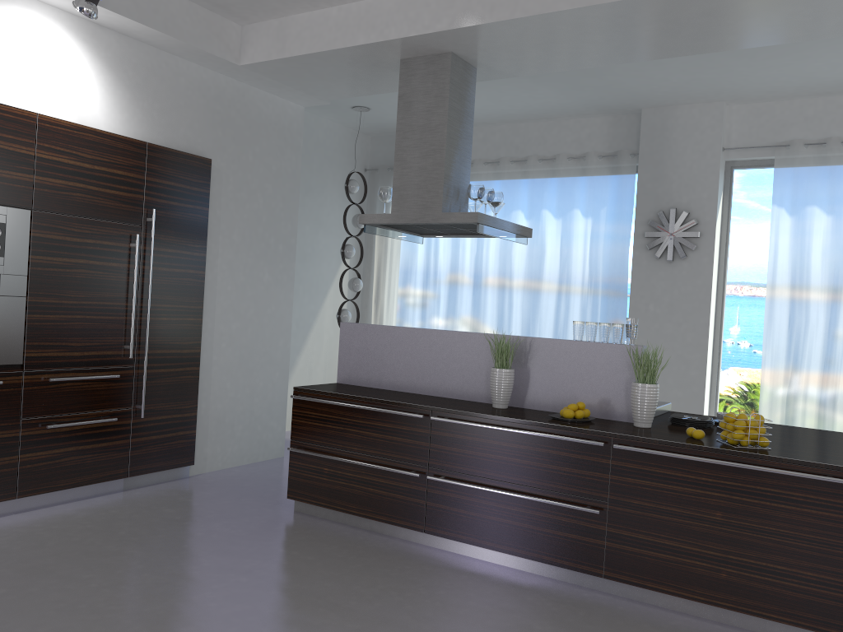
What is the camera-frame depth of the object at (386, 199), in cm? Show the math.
Edges: (384, 186), (384, 213)
True size parallel to the image plane ≈ 20.4 cm
Size in the image = 213 - 186 = 27 px
Focal length ≈ 730 px
Depth = focal length * true size / size in the image = 730 * 20.4 / 27 = 551.6 cm
